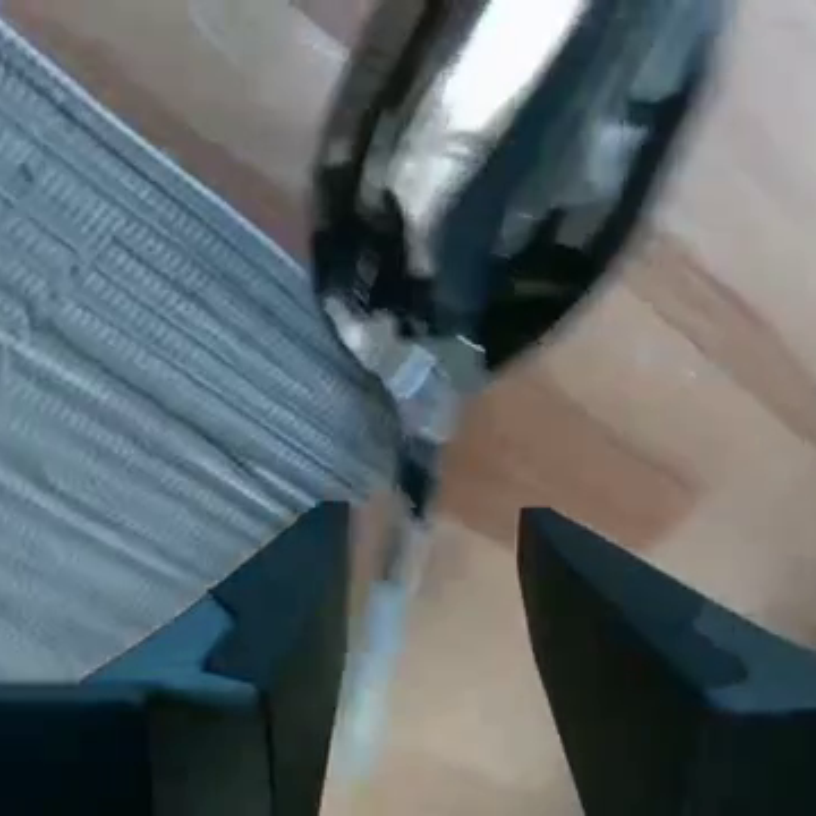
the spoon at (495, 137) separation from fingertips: 6cm
